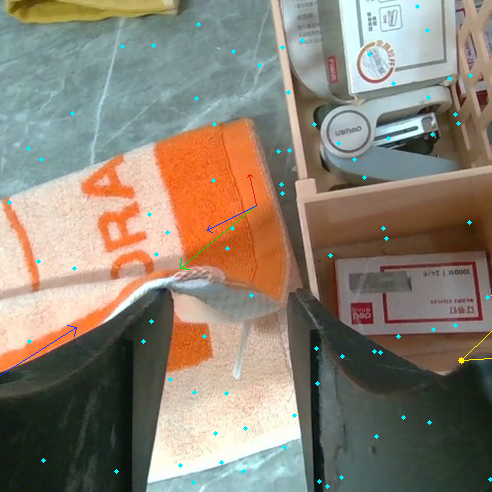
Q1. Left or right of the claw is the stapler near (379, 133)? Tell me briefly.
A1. Right, that's it.

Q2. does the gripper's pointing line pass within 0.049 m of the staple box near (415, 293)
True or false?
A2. false

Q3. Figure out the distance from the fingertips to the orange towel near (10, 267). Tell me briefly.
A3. 0.167 m away.

